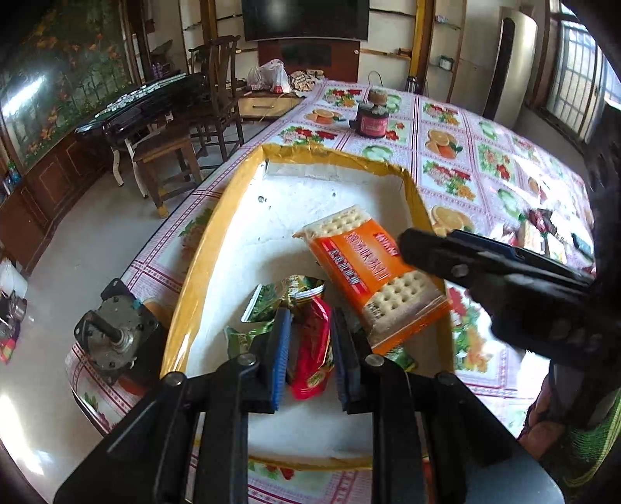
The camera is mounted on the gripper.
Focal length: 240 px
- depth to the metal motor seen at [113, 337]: 10 cm.
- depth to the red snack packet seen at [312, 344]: 16 cm.
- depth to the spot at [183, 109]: 129 cm.
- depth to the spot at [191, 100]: 128 cm.
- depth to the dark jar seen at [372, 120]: 35 cm.
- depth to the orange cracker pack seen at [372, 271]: 16 cm.
